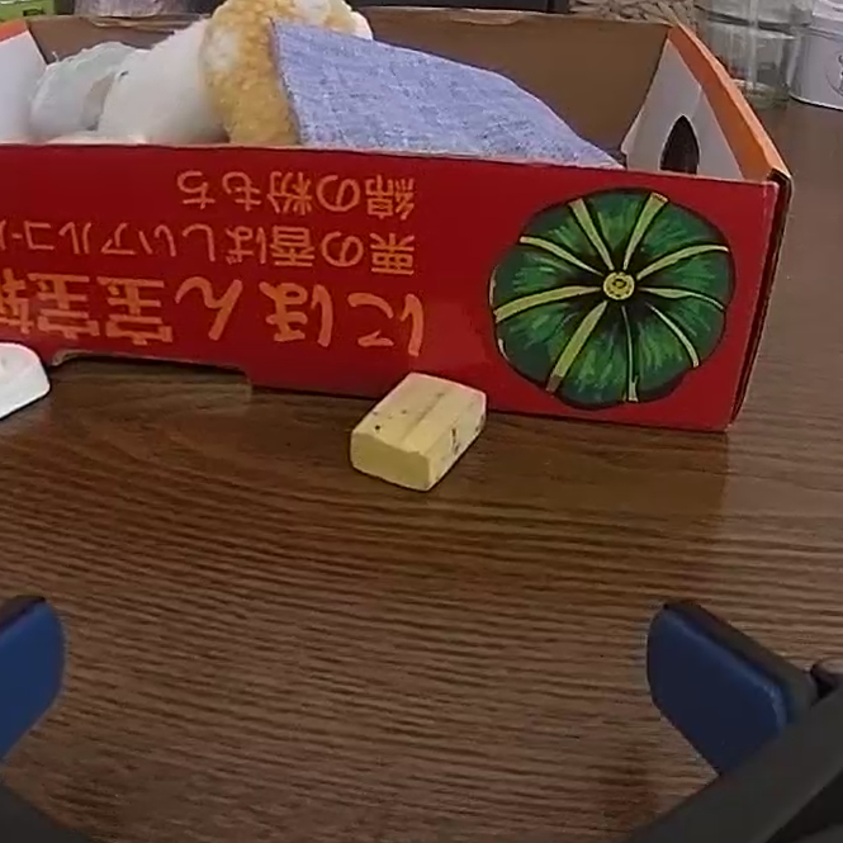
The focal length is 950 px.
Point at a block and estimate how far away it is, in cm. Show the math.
Position in the image: (422, 427)
Edge pixels: (384, 399), (455, 462)
Span in the image = √((455 − 384)² + (462 − 399)²) = 95 px
Actual span ≈ 2.4 cm
Depth = focal length × actual span ÷ span in the image = 950 × 2.4 ÷ 95 = 24.0 cm
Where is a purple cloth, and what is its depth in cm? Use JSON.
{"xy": [359, 95], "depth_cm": 29.0}
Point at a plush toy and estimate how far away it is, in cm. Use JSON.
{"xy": [240, 66], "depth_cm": 32.8}
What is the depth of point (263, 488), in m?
0.222
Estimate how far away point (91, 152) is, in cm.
22.6
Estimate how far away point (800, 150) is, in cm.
46.9
